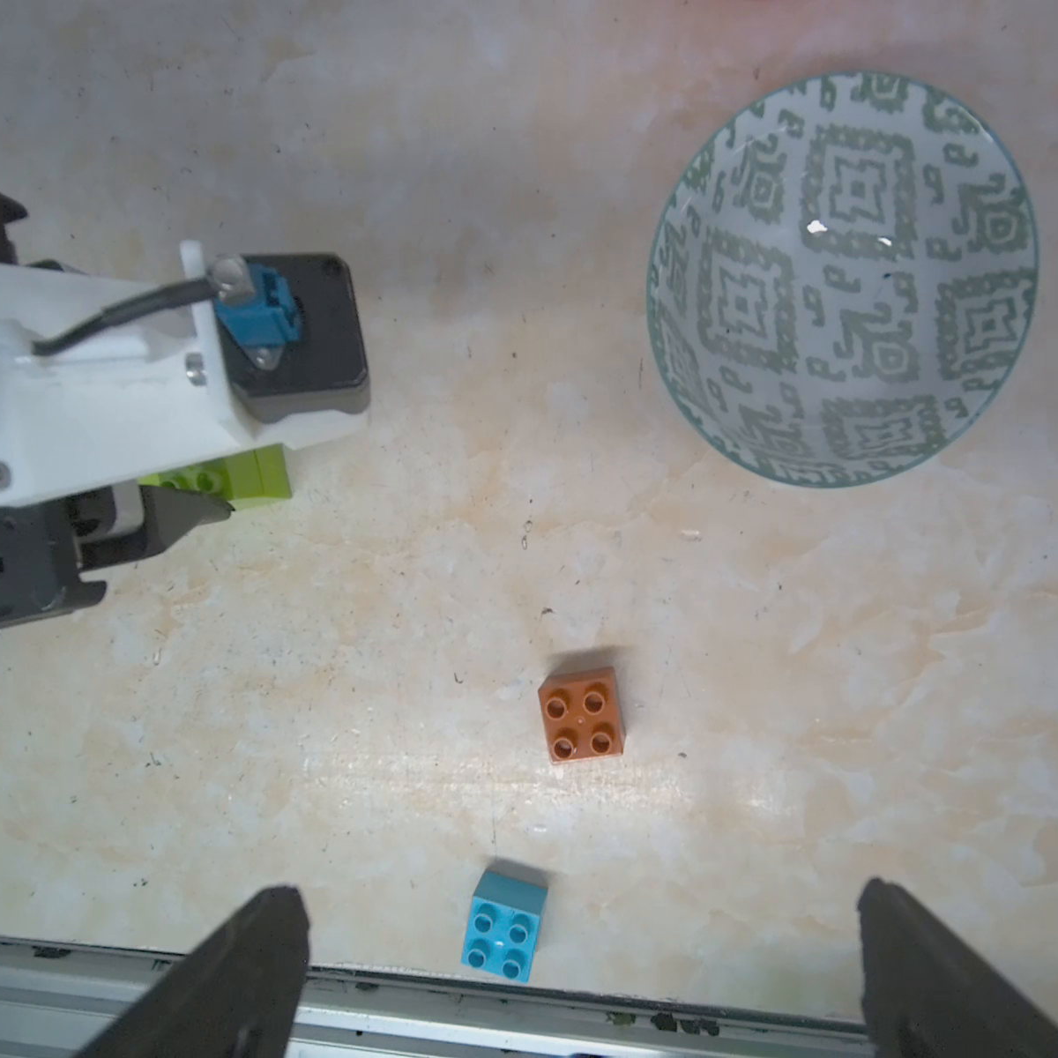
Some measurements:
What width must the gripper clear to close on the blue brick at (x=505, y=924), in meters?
0.032 meters.

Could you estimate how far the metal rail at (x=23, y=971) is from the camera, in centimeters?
32.1 centimeters.

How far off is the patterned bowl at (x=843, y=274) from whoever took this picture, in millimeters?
215 millimeters.

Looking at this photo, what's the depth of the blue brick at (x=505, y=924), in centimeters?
26.1 centimeters.

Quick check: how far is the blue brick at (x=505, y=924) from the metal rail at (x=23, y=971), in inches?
11.2 inches.

